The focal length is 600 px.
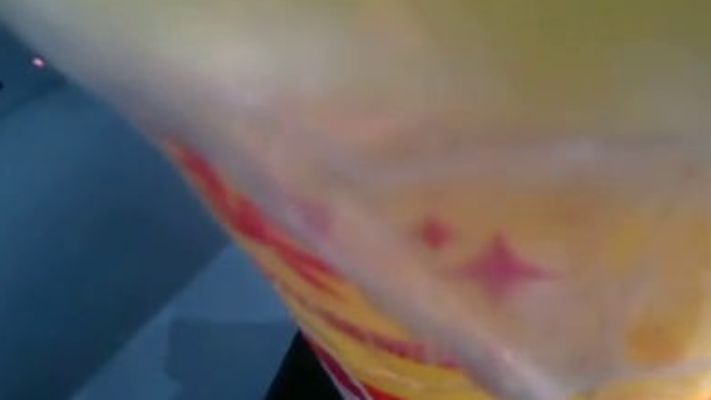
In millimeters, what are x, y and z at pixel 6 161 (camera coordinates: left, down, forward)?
(159, -18, 304)

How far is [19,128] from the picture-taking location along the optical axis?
1.049 ft

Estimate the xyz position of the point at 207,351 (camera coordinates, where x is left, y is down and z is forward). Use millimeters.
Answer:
(57, 60, 248)

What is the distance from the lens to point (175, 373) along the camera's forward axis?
242mm

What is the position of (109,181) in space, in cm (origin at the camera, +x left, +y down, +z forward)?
(11.1, -0.8, 29.7)

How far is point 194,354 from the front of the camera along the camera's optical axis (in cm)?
24.6

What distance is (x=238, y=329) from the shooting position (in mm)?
253

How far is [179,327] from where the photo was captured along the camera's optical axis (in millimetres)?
253

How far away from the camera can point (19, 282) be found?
26.1 cm

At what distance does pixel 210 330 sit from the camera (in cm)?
25.2

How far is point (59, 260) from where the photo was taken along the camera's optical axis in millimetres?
269

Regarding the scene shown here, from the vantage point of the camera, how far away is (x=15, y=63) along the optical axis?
0.336 metres
